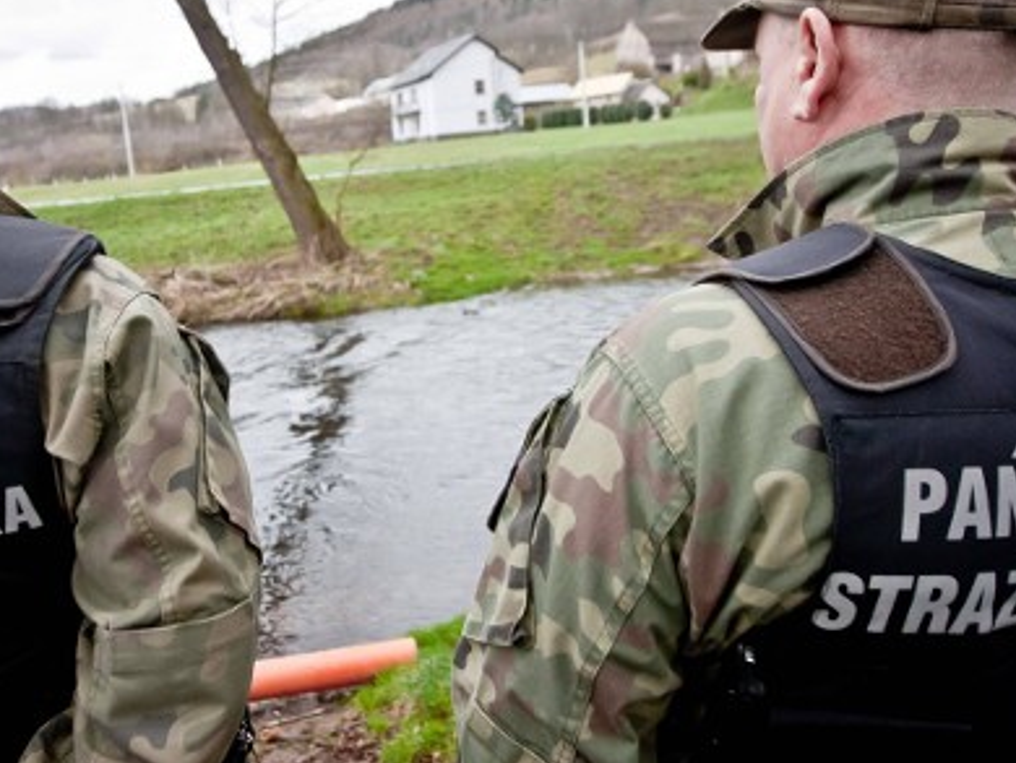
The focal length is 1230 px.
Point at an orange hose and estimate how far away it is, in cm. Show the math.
Location: (329, 667)
Opposite edges: (248, 691), (418, 649)
Apparent size = sqrt((418 - 248)^2 + (691 - 649)^2) = 175 px
Real size ≈ 55.0 cm
Depth = focal length * real size / apparent size = 1230 * 55.0 / 175 = 386.6 cm
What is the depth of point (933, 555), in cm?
213.8
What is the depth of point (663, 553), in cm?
219.2
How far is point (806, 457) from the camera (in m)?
2.144
